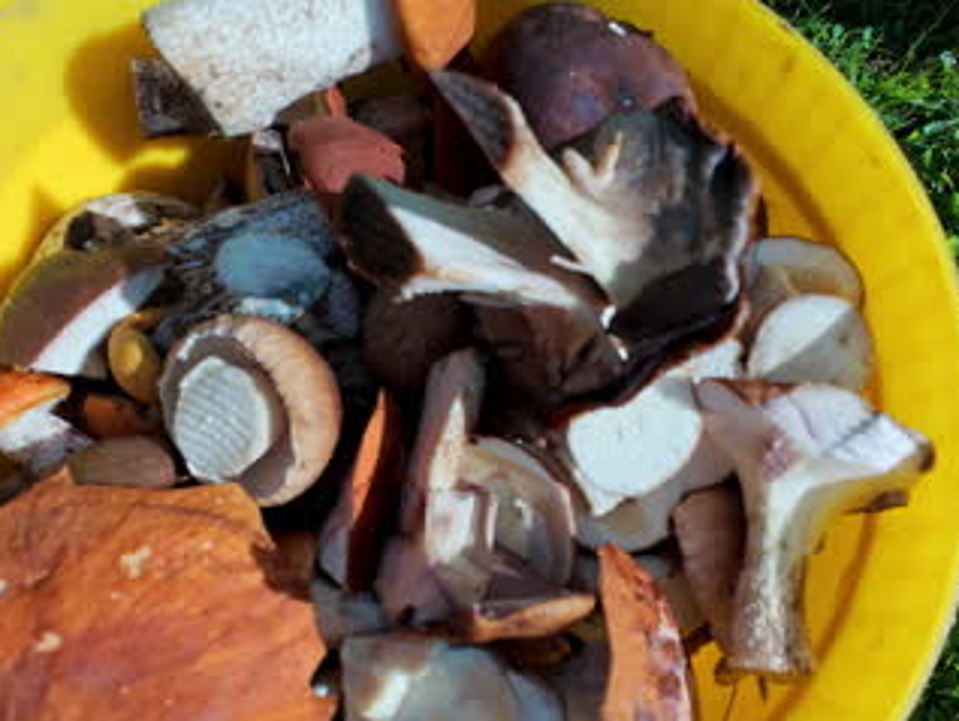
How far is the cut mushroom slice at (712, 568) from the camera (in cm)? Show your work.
Endpoints: (700, 489), (723, 653)
True size ~ 4.9 cm
Apparent size = sqrt((723 - 700)**2 + (653 - 489)**2) = 166 px
Focal length ~ 1020 px
Distance = focal length * true size / apparent size = 1020 * 4.9 / 166 = 30.1 cm
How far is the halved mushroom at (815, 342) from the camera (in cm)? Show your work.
Endpoints: (748, 349), (871, 349)
True size ~ 3.8 cm
Apparent size = 871 - 748 = 123 px
Distance = focal length * true size / apparent size = 1020 * 3.8 / 123 = 31.5 cm
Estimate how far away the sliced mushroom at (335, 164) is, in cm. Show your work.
Endpoints: (303, 180), (401, 147)
True size ~ 3.2 cm
Apparent size = sqrt((401 - 303)**2 + (180 - 147)**2) = 103 px
Distance = focal length * true size / apparent size = 1020 * 3.2 / 103 = 31.7 cm
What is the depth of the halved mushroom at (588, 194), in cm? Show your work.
Endpoints: (448, 70), (663, 311)
True size ~ 8.2 cm
Apparent size = sqrt((663 - 448)**2 + (311 - 70)**2) = 323 px
Distance = focal length * true size / apparent size = 1020 * 8.2 / 323 = 25.9 cm
